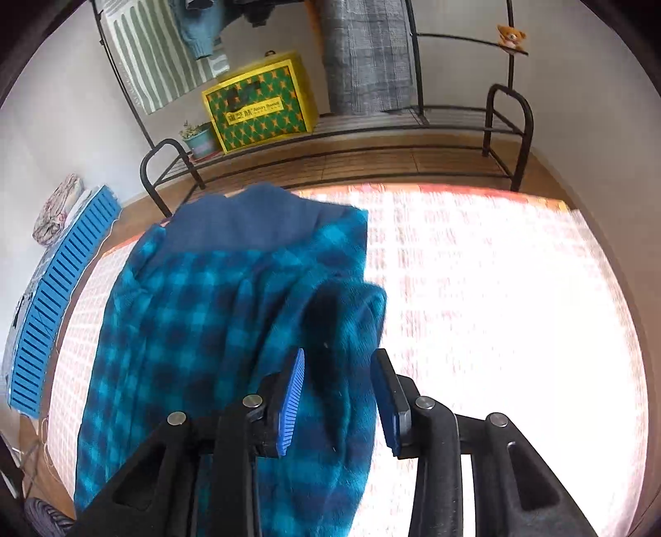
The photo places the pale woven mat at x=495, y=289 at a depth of 23.2 cm.
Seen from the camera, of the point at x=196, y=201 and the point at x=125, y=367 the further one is the point at x=196, y=201.
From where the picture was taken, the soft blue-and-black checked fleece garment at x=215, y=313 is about 26.2 cm away.
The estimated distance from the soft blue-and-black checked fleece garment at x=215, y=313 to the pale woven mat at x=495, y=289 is 30.8 cm.
